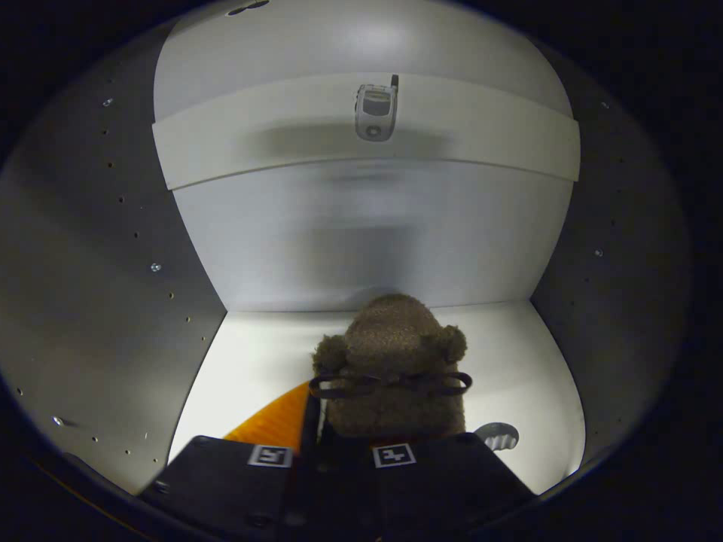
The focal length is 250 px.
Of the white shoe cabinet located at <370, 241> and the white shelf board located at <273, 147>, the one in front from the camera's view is the white shelf board.
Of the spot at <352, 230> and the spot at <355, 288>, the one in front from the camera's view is the spot at <352, 230>.
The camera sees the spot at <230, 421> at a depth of 12.8 centimetres.
